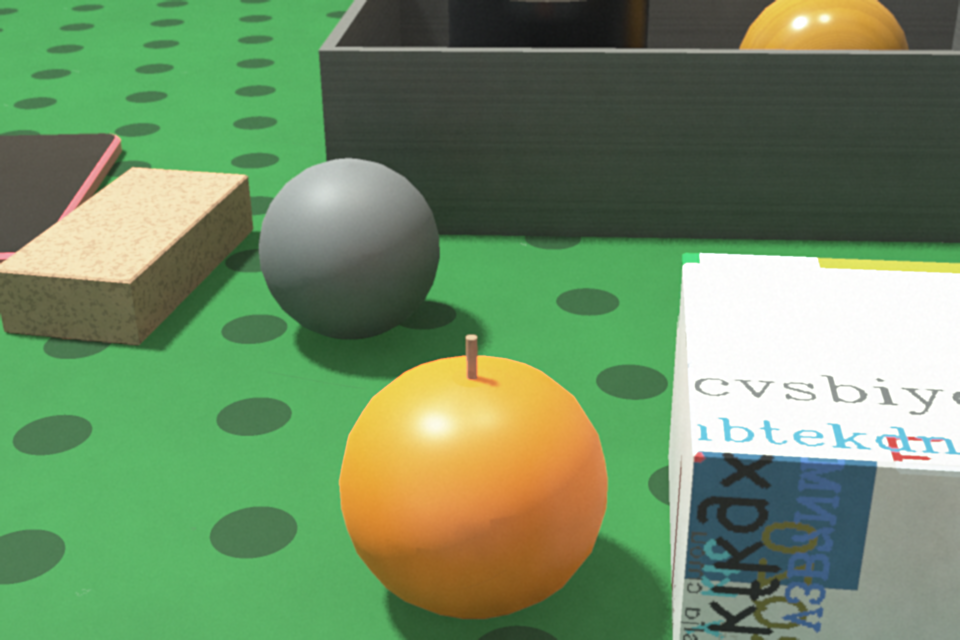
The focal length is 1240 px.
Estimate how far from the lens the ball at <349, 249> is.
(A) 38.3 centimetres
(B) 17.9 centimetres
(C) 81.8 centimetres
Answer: A
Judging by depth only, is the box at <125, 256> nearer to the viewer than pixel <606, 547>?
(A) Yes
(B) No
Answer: B
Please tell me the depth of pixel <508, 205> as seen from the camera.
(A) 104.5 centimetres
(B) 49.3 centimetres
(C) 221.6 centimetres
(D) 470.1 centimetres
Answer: B
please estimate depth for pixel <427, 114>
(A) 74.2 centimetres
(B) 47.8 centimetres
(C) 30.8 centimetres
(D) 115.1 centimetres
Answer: B
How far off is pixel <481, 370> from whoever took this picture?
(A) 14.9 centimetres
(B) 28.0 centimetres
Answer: B
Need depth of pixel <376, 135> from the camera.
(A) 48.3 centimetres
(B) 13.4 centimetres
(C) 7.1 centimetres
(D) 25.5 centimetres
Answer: A
